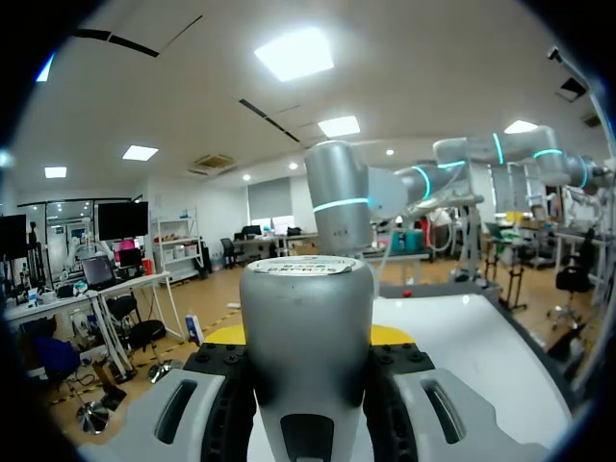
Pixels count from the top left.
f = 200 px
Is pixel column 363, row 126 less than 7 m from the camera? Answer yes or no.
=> yes
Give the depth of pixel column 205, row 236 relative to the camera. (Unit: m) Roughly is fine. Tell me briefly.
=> Maybe 4.8 m.
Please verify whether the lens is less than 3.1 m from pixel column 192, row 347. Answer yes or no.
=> yes
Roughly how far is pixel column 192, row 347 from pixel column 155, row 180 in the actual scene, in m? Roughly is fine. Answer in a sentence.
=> They're about 4.0 m apart.
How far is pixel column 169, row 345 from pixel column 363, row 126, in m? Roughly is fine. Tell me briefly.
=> 4.1 m or so.
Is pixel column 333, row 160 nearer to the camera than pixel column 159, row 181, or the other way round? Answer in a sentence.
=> Pixel column 333, row 160 is the nearer one.
